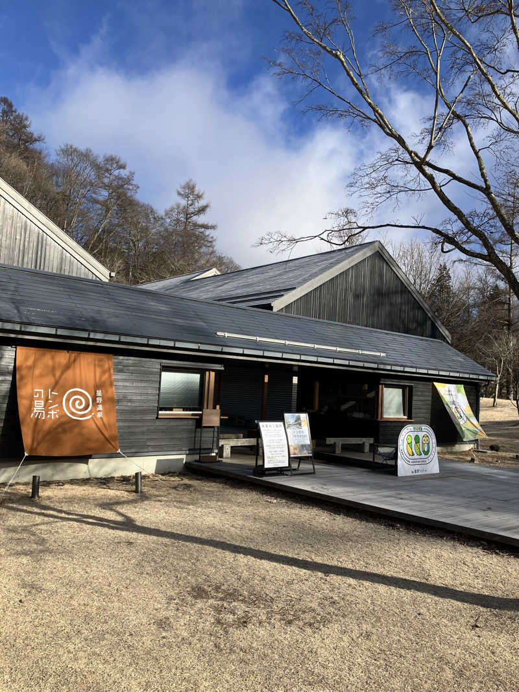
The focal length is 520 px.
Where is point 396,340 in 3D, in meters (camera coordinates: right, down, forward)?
(5.00, -0.19, 19.03)

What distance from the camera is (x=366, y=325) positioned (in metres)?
21.3

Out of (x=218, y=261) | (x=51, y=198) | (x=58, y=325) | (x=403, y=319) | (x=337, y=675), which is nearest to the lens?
(x=337, y=675)

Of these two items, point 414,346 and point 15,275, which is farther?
point 414,346

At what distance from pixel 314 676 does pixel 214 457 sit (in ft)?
28.0

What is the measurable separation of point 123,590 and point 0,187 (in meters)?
17.6

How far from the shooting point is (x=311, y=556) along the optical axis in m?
6.04

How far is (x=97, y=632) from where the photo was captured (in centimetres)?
393

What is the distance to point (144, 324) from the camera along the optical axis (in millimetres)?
10914

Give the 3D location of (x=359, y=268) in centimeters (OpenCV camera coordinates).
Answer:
(409, -317, 2136)

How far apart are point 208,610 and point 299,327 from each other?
11.7 meters

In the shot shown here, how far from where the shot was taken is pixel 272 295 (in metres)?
18.9

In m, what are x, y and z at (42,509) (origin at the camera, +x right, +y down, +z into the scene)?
(-3.19, 2.41, 7.64)

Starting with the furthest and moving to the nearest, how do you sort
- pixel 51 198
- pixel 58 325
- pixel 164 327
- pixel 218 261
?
pixel 218 261 > pixel 51 198 > pixel 164 327 > pixel 58 325

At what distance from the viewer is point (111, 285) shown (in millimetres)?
12844

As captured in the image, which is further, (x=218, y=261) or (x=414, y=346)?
(x=218, y=261)

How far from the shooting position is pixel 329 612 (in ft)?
14.7

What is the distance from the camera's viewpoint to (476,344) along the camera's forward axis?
3866 centimetres

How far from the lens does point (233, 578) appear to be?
17.1 feet

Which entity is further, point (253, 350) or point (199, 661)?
point (253, 350)

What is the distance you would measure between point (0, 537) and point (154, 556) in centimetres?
194

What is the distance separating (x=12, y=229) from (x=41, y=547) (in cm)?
1599

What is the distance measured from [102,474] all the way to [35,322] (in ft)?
10.9
